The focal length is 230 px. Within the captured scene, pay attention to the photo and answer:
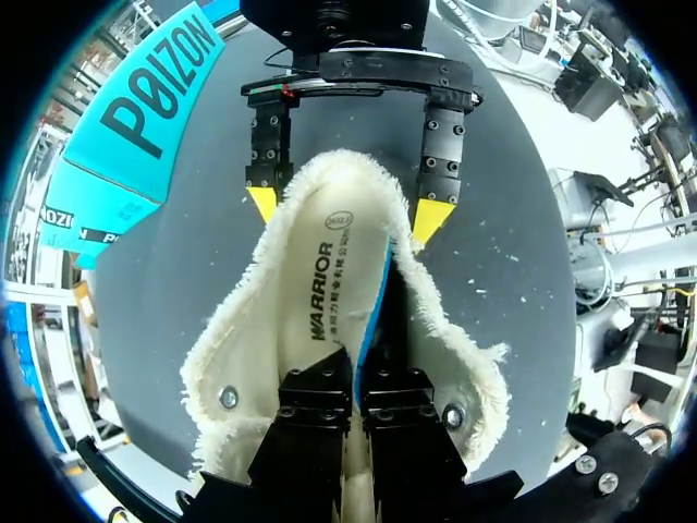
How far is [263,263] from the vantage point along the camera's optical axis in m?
0.099

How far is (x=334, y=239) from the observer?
0.392 ft

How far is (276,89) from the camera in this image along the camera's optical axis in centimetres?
9.2

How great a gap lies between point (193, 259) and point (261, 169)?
4.51 inches

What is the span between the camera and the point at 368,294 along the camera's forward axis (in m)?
0.111

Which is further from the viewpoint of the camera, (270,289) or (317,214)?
(317,214)

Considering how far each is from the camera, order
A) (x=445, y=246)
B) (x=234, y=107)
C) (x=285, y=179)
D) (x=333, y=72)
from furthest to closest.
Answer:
(x=234, y=107) → (x=445, y=246) → (x=285, y=179) → (x=333, y=72)

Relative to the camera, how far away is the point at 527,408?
0.127 meters

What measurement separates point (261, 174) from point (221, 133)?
0.139 m

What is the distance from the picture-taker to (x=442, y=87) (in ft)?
0.262

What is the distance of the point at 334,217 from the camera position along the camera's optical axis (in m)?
0.123

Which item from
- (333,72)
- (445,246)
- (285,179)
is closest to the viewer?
(333,72)

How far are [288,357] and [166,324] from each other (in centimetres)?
16.0

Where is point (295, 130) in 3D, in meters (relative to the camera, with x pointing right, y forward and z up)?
(-0.051, 0.168, 0.118)

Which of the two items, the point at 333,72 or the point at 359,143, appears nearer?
the point at 333,72

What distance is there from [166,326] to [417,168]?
263 millimetres

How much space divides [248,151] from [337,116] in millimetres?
84

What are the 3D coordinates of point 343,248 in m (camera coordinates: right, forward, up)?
(-0.006, 0.118, 0.010)

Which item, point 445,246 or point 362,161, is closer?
point 362,161

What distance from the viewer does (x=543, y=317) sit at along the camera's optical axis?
0.135 meters

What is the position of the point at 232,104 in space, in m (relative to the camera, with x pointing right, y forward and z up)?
(-0.138, 0.183, 0.184)

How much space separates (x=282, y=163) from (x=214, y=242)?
0.098m

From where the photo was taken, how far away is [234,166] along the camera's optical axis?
17.0 cm
